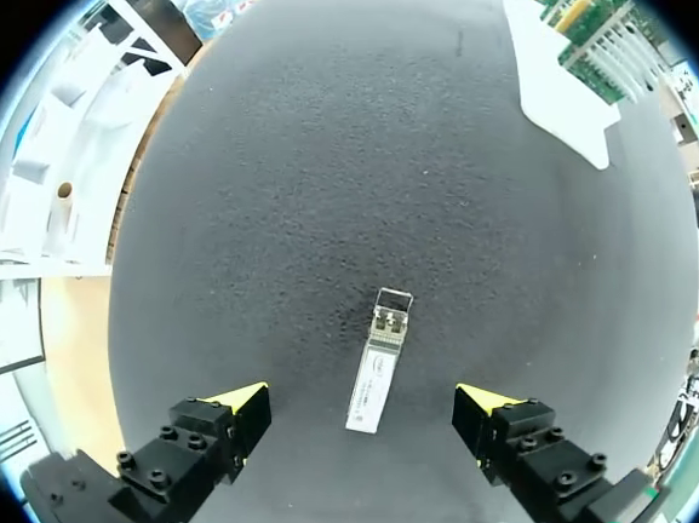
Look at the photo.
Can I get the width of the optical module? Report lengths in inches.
0.6 inches
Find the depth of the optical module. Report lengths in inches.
4.1 inches
